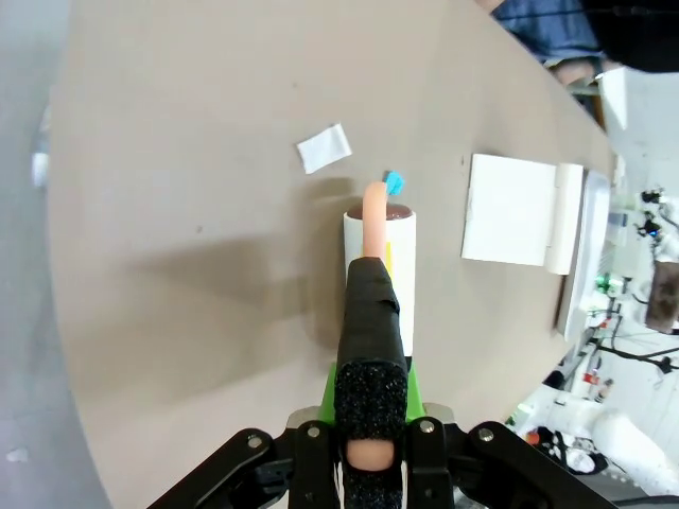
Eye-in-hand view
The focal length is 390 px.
1. will need to grip the pale scrap at (324,148), how wide is it
Roughly is fine.
2 cm.
2. What distance is the pale scrap at (324,148) from the camera at? Roughly is fine.
23 cm.
